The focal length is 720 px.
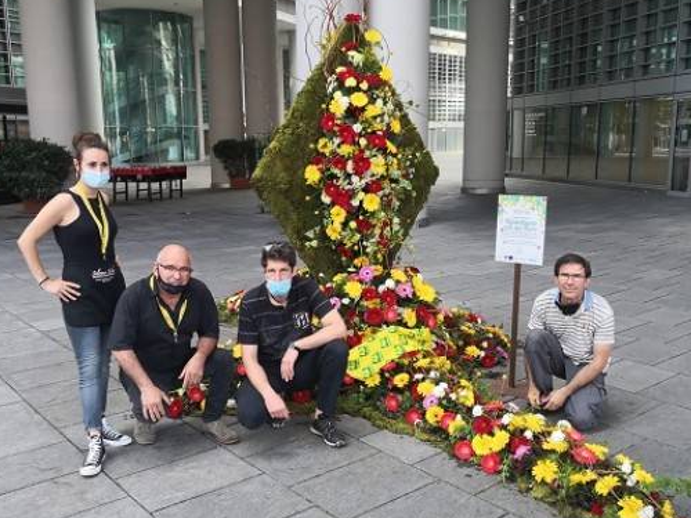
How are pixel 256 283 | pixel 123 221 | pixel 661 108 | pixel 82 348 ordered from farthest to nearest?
pixel 661 108, pixel 123 221, pixel 256 283, pixel 82 348

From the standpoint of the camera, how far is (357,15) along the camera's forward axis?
546 centimetres

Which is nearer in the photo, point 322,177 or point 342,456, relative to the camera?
point 342,456

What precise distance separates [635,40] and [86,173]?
1973 cm

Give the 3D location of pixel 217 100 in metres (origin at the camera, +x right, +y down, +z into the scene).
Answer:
(-4.02, -4.99, 22.77)

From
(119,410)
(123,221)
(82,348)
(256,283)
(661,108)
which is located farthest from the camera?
(661,108)

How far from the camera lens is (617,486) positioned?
3.29m

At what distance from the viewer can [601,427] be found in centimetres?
443

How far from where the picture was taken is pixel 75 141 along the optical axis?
13.0ft

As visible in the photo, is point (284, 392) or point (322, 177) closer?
point (284, 392)

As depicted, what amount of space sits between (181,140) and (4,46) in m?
14.7

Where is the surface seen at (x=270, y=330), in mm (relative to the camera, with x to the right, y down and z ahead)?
(-441, 421, 4194)

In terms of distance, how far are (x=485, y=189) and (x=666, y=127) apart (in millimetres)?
4857

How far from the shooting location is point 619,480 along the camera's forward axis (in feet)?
10.8

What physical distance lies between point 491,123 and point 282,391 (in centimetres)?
1614

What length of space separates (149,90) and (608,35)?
82.4ft

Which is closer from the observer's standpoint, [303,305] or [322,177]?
[303,305]

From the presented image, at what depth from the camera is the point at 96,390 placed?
12.9 feet

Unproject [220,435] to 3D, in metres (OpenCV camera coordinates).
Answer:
(-0.73, 1.04, 4.17)

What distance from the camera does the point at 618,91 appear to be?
21.0 metres

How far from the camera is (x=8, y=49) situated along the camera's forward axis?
86.6 ft

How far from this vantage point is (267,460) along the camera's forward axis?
395 cm

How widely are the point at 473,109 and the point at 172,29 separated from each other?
24346mm
